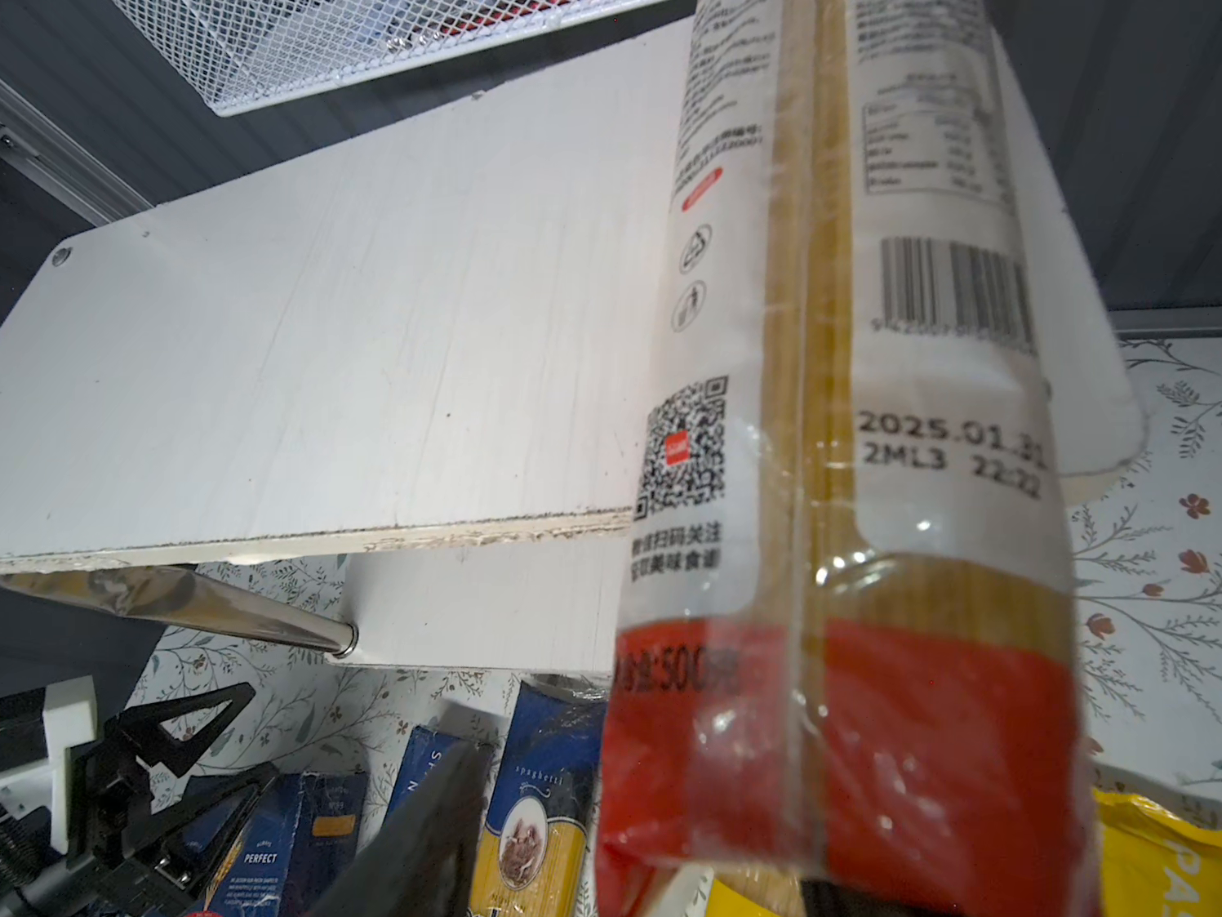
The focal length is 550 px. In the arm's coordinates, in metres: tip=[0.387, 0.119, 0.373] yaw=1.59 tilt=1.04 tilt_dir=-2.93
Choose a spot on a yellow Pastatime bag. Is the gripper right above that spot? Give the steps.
Yellow Pastatime bag: at (1170, 865)
Where the gripper would land: (632, 777)
Offset right in the image ≈ 0.198 m
Offset up in the image ≈ -0.030 m
Image right, in the arm's axes = (cos(yaw), sin(yaw)) = (cos(1.59), sin(1.59)) = (-0.019, 1.000)
Image up, in the arm's axes = (-sin(yaw), cos(yaw)) = (-1.000, -0.019)
Move = offset right × image right + offset up × image up = 0.198 × (-0.019, 1.000) + (-0.030) × (-1.000, -0.019) = (0.026, 0.199) m
Goal = tip + move = (0.387, 0.119) + (0.026, 0.199) = (0.413, 0.318) m
Distance to move = √(0.026² + 0.199²) = 0.201 m
Lined up (within 0.02 m)? 0.201 ≥ 0.02, so no
